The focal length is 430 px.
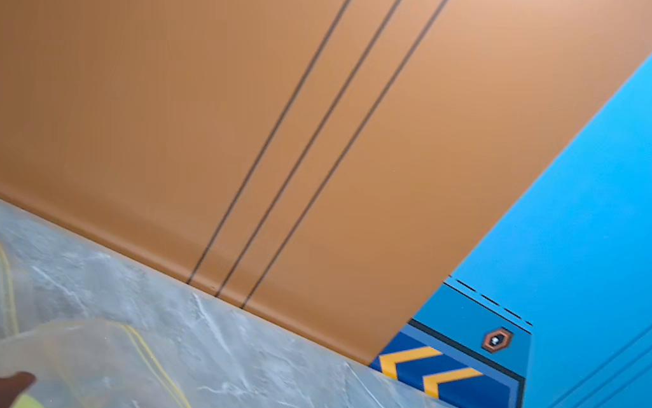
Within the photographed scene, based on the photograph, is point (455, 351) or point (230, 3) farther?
point (455, 351)

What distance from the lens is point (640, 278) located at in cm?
56.7

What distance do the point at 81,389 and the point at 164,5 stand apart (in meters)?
0.30

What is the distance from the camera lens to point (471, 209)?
494 millimetres

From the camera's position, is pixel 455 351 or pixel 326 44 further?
pixel 455 351

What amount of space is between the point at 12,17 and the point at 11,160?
126mm

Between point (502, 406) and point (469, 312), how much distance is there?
210 millimetres

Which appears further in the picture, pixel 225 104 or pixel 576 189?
pixel 576 189

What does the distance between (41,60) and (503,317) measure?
590 mm

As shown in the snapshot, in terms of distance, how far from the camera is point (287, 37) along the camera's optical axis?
0.40m

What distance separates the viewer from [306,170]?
1.498ft

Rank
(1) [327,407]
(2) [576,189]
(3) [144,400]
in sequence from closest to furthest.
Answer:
(3) [144,400]
(1) [327,407]
(2) [576,189]

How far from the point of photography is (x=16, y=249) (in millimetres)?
373

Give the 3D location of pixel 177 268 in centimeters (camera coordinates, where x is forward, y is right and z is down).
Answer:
(49.3, -17.4, 7.2)

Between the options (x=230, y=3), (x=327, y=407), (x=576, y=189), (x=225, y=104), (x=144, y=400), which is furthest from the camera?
(x=576, y=189)

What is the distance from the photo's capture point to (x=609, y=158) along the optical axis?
1.589 feet

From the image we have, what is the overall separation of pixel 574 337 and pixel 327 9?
0.53m

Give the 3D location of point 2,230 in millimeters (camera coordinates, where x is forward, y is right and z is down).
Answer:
(381, -294, 24)

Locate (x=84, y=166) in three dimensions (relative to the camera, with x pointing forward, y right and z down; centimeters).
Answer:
(43.0, -24.3, -3.3)

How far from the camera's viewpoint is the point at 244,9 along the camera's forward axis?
0.39 meters

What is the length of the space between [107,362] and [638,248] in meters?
0.61

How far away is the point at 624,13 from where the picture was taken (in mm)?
417

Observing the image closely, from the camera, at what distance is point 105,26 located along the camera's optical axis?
381mm
